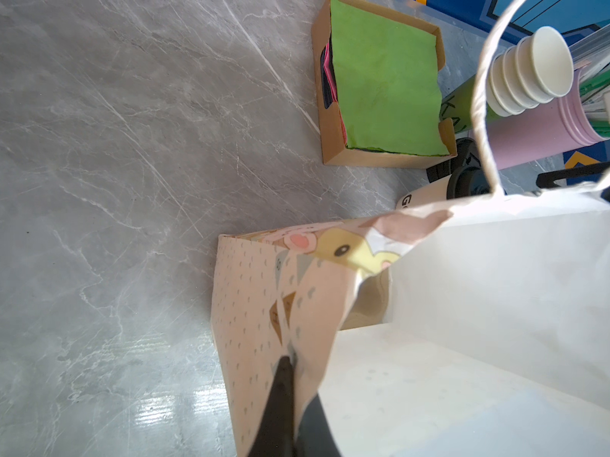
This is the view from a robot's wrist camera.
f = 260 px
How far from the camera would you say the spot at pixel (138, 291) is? The depth is 10.7 in.
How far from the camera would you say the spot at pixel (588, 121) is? The depth is 14.9 in.
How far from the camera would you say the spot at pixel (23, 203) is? The depth is 9.4 in.
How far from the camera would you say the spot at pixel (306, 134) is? The depth is 14.6 in.
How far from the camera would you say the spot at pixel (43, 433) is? The depth is 9.1 in.
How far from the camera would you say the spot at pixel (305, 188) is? The depth is 14.3 in.
